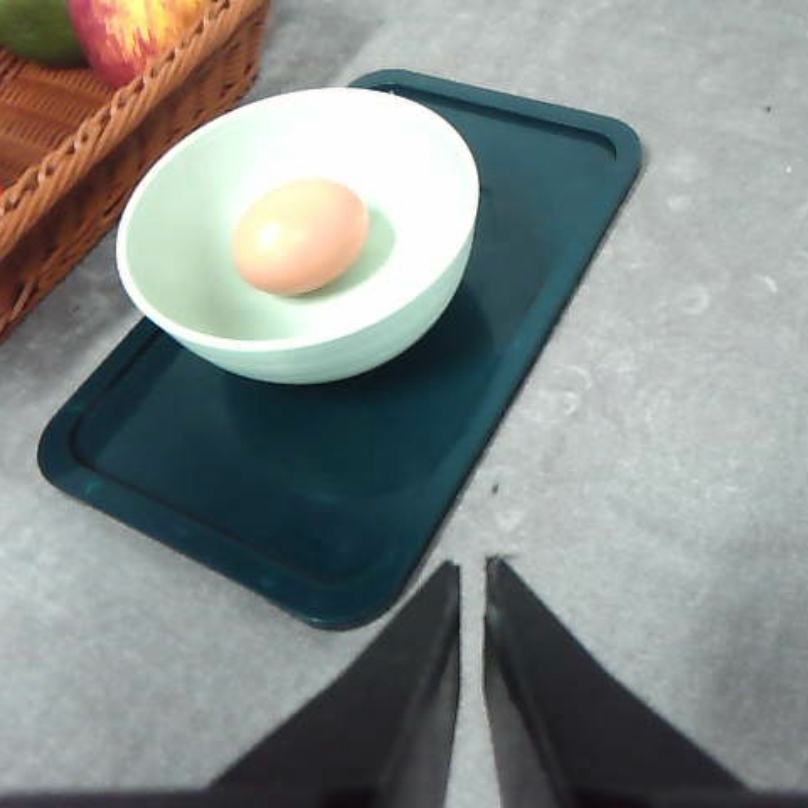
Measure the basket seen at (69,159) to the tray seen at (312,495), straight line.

Approx. 16.5 centimeters

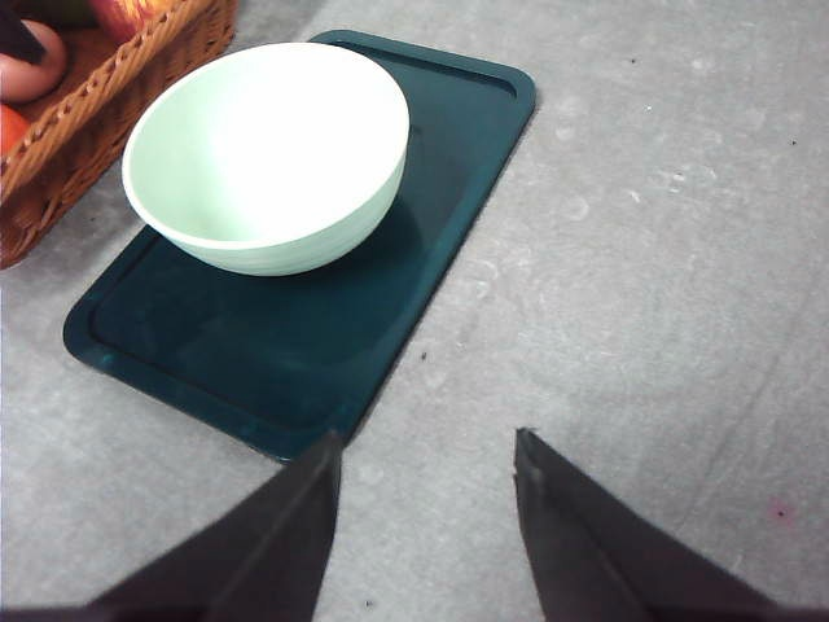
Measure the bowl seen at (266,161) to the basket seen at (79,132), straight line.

Approx. 9.6 centimeters

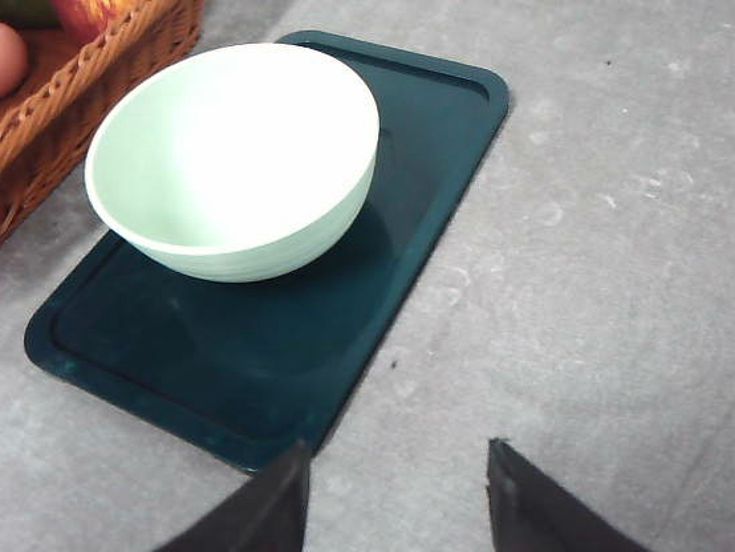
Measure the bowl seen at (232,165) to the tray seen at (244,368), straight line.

Approx. 11.4 centimeters

